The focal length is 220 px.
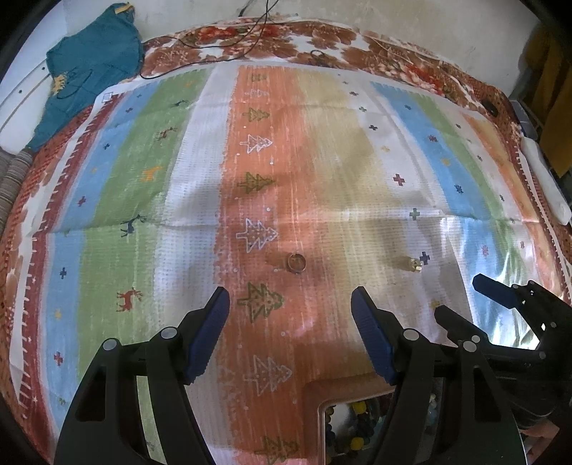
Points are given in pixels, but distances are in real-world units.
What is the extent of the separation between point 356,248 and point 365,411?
16.7cm

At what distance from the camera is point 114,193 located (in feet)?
0.72

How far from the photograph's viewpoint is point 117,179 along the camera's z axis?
0.23 meters

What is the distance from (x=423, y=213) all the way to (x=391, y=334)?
0.744 ft

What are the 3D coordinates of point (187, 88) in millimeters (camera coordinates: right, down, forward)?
(-201, -290, 325)

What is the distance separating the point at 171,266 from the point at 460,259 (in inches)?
13.59

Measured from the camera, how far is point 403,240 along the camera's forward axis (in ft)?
0.76

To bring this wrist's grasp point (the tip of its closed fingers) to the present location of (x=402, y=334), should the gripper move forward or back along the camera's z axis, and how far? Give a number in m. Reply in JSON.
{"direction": "back", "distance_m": 0.057}

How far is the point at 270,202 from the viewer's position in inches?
9.28

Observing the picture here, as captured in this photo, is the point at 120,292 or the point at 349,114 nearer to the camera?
the point at 120,292

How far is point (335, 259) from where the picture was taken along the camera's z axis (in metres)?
0.22

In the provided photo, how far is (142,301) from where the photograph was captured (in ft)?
0.57

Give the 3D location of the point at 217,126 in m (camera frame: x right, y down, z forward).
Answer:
(-0.105, -0.159, 0.279)

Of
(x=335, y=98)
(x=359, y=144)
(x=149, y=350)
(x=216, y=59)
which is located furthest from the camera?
(x=216, y=59)

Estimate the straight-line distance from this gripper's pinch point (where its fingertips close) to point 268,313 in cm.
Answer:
7.0

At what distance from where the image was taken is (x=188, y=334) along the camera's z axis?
7.6cm

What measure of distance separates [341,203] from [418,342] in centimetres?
19.1

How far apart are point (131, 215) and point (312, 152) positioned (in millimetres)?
241

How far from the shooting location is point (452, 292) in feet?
0.67

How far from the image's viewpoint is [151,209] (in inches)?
8.37

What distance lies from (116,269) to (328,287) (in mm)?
226

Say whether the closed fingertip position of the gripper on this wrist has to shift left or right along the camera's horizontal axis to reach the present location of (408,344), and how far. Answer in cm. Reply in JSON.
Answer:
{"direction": "right", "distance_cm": 4.5}

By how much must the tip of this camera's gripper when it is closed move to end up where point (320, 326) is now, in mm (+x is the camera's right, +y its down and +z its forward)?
(28, 48, 59)

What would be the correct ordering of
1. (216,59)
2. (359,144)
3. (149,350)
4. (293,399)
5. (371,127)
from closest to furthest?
(149,350) → (293,399) → (359,144) → (371,127) → (216,59)

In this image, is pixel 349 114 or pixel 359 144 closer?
pixel 359 144

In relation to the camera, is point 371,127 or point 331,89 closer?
point 371,127

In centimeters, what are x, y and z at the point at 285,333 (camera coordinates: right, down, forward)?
(-0.4, 8.6, 18.2)
